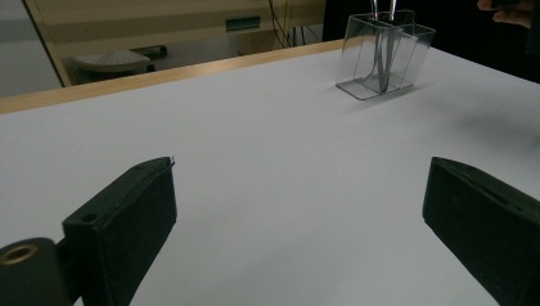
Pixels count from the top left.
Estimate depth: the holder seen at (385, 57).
36.8 centimetres
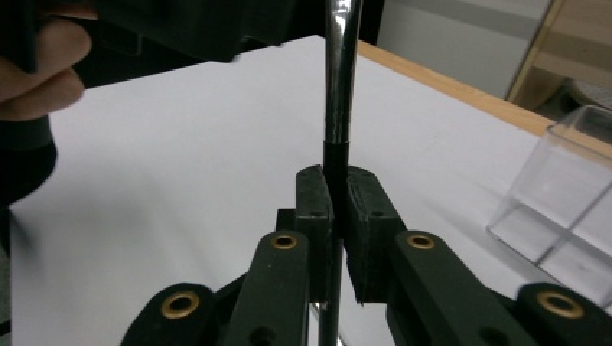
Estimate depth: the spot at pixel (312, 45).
57.4 centimetres
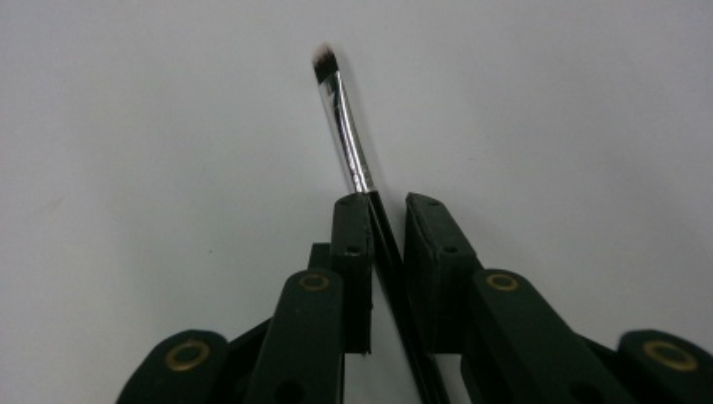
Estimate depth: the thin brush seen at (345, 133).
11.7 centimetres
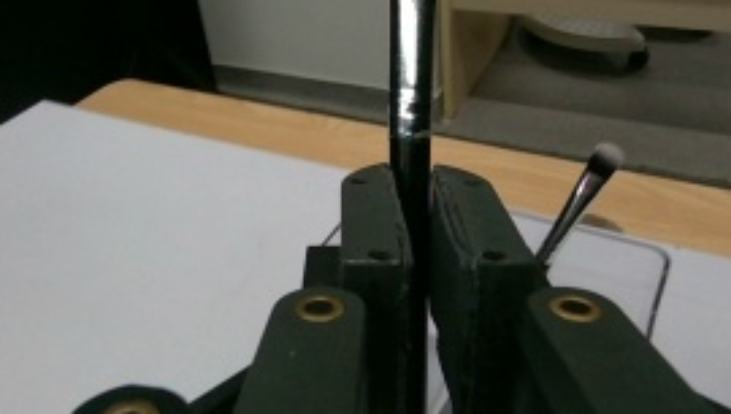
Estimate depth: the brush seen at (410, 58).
9.0 centimetres
